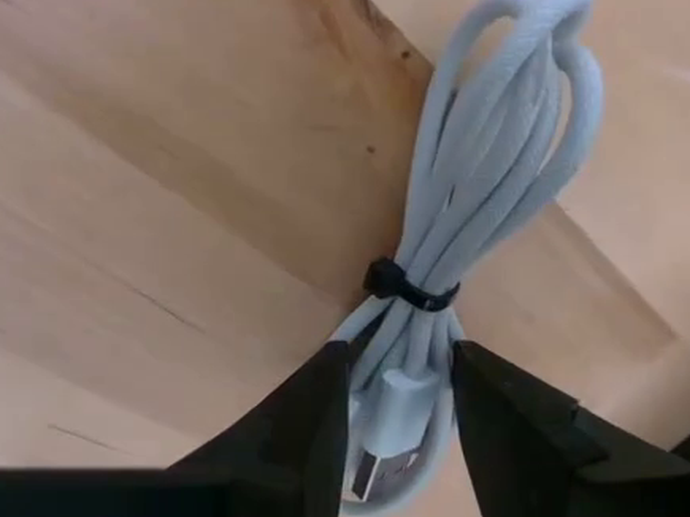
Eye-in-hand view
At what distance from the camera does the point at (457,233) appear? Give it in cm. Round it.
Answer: 10 cm.
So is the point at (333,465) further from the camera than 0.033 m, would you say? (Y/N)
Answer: Y.
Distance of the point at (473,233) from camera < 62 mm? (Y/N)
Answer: N.
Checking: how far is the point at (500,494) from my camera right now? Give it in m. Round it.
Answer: 0.08 m.
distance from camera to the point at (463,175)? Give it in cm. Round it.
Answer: 10 cm.
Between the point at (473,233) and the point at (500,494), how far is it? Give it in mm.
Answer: 48 mm.
